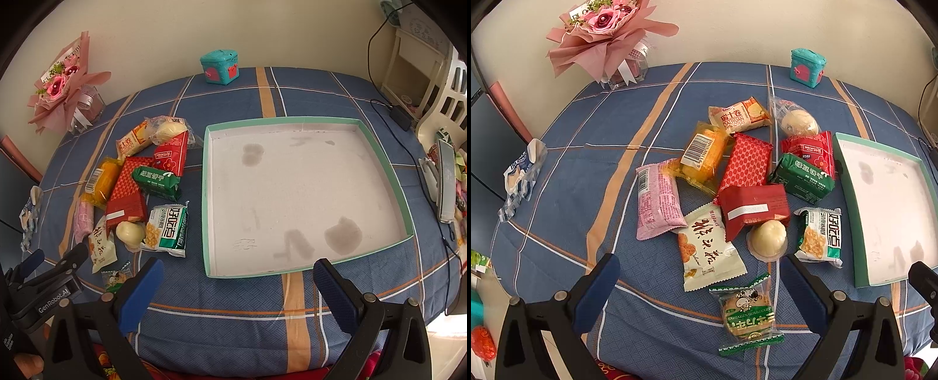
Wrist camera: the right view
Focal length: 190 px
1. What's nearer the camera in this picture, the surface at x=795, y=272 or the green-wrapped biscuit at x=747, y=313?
The surface at x=795, y=272.
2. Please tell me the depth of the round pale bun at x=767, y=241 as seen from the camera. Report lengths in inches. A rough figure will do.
About 7 in.
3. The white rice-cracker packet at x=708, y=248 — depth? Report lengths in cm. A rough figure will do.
About 19 cm.
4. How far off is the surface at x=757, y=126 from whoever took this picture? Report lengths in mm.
About 286 mm.
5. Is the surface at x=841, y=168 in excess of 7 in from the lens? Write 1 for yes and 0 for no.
1
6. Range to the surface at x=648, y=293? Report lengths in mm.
About 181 mm.
